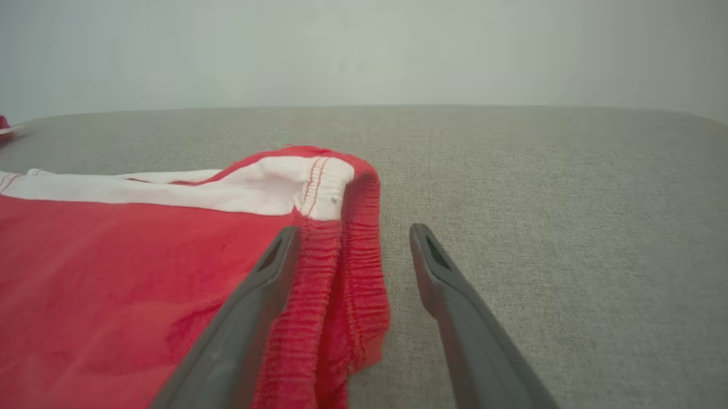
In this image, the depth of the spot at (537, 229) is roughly 17 centimeters.
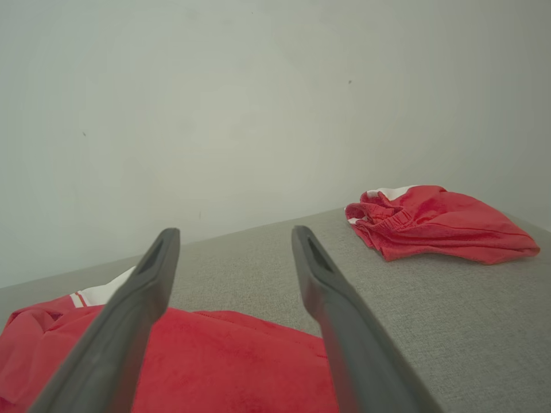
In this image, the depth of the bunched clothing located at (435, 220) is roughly 33 centimeters.
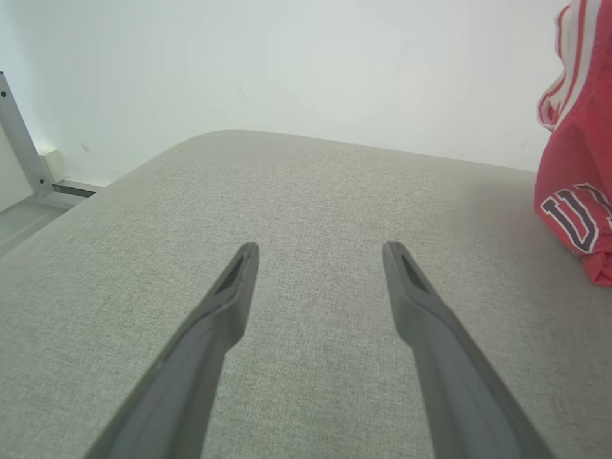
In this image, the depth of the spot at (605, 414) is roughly 17 centimeters.
